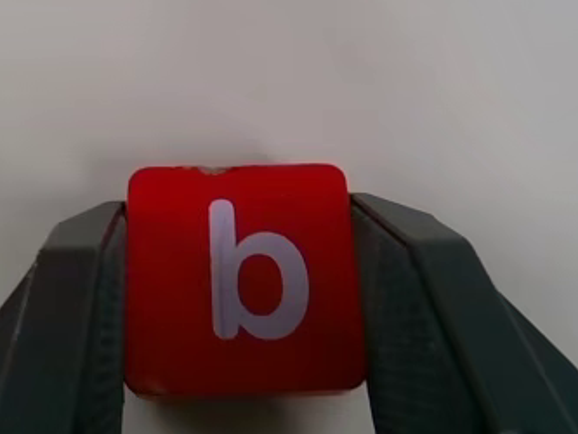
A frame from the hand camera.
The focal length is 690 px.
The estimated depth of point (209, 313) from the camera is 9.0 cm.
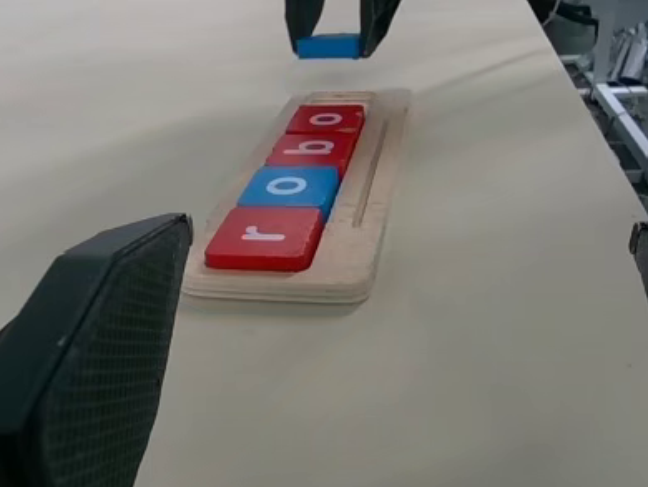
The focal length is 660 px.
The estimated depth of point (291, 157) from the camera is 24.4 cm.
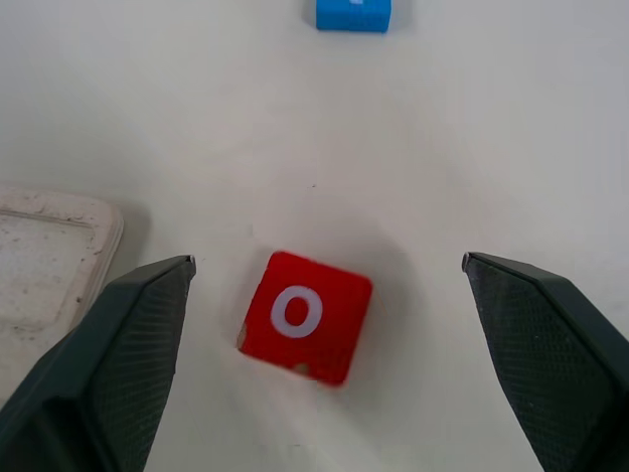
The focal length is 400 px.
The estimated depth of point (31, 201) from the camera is 14.0 cm.
